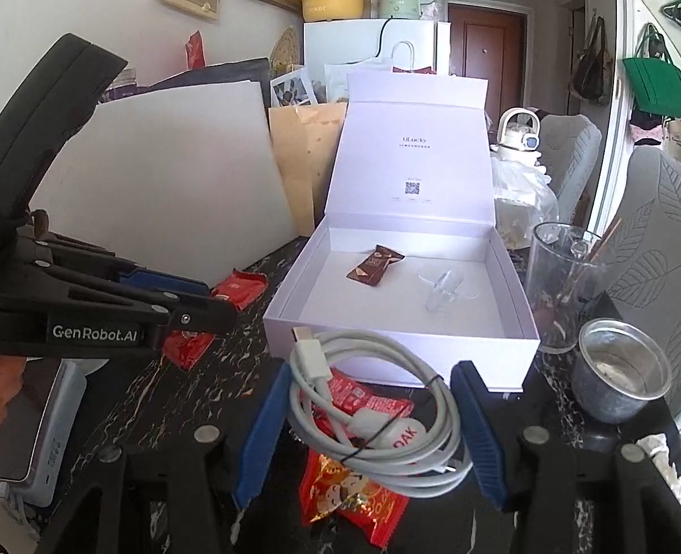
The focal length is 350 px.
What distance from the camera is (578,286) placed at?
0.24 meters

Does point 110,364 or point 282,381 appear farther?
point 110,364

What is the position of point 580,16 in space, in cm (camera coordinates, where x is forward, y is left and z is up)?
(180.0, -199.1, 224.4)

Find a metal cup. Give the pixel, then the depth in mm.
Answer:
(621, 372), 242 mm

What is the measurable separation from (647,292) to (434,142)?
414 millimetres

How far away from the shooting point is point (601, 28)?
1.34 m

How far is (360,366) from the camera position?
0.28 m

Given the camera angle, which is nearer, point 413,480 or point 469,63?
point 413,480

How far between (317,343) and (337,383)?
0.16 metres

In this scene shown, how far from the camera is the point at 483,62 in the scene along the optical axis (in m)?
3.19

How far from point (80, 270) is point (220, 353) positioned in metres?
0.20

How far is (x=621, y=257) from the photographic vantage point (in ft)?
1.51

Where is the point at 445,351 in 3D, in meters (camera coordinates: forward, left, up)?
(0.255, -0.080, -0.058)

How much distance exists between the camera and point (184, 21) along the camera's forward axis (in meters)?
0.55

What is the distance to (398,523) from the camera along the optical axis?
18.1cm

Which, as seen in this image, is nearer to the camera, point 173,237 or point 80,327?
point 80,327

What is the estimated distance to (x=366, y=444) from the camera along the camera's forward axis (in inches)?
3.87

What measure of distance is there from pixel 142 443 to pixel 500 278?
395 mm

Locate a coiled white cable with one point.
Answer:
(400, 426)
